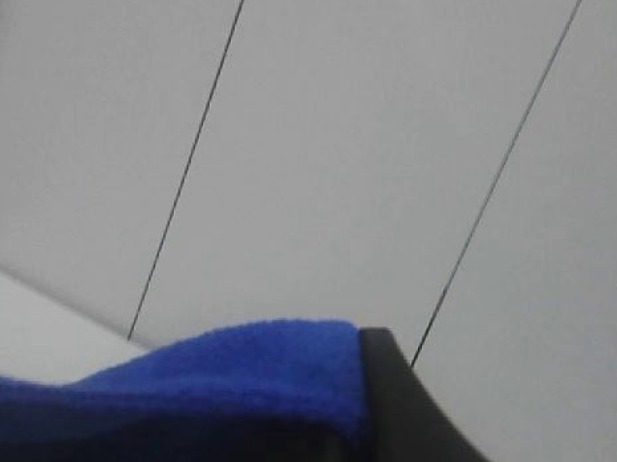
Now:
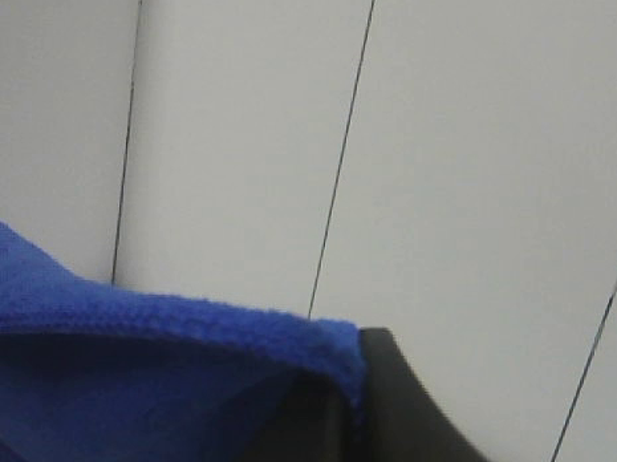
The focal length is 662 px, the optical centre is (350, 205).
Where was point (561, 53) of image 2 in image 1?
out of view
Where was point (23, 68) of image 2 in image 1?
out of view
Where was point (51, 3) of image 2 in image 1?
out of view
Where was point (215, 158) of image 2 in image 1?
[80, 65]
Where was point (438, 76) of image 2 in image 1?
[338, 3]
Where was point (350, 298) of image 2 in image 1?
[217, 228]
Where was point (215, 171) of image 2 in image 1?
[78, 80]
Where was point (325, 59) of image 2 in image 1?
out of view
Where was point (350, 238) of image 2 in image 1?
[225, 164]
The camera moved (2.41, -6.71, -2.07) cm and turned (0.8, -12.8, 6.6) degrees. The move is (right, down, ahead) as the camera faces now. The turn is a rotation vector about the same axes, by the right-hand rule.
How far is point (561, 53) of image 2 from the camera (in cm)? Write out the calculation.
Match in image 1: out of view, so can't triangulate
Depth ≈ 61.1 cm
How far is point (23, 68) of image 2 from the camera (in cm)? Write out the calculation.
Match in image 1: out of view, so can't triangulate
Depth ≈ 84.1 cm
